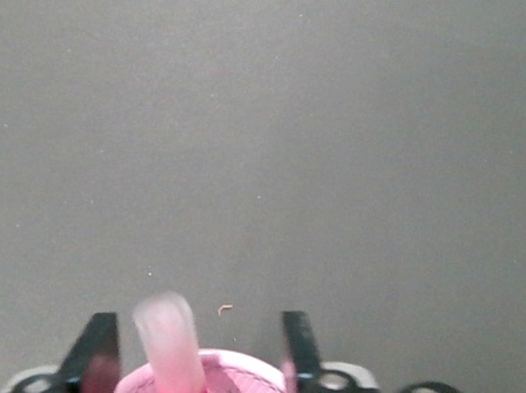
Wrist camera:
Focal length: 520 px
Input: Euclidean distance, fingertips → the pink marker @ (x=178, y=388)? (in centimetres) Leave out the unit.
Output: 1.7
